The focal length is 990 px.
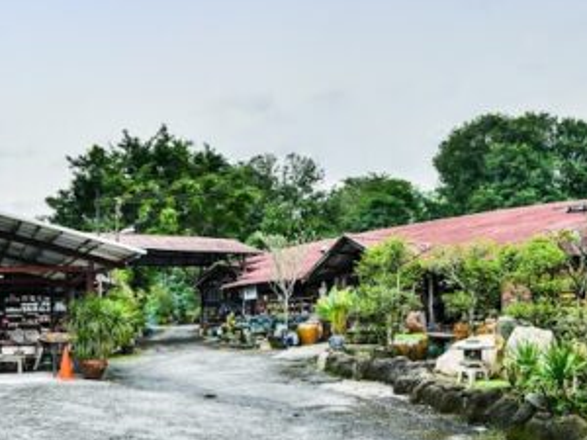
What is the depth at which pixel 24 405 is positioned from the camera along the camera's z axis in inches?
509

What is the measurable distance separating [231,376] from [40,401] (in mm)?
4644

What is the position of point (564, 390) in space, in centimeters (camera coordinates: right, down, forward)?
(284, 179, 1004)

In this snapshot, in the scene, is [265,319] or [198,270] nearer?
[265,319]

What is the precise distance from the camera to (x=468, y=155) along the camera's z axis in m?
44.7

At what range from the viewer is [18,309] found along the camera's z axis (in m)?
24.0

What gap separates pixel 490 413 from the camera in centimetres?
1099

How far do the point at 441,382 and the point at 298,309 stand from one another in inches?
576

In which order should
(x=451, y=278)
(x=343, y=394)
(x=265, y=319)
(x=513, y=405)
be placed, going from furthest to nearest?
(x=265, y=319) > (x=451, y=278) > (x=343, y=394) > (x=513, y=405)

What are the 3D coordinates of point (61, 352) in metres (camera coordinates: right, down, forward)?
(-3.67, 2.19, 17.18)

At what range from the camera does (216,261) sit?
31944mm

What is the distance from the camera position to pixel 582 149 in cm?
4170

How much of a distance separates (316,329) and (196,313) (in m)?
14.2

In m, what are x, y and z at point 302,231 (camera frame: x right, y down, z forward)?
(0.49, 0.49, 41.34)

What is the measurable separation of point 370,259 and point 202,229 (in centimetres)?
2165

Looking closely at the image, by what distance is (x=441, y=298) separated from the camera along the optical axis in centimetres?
2129

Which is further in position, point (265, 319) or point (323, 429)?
point (265, 319)

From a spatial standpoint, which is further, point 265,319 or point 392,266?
point 265,319

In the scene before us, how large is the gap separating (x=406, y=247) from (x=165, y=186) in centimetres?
2305

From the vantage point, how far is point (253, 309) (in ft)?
99.0

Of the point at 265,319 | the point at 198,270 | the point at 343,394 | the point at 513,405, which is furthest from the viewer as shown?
the point at 198,270

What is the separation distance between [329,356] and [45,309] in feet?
28.7

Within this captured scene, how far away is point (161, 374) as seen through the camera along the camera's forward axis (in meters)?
18.0
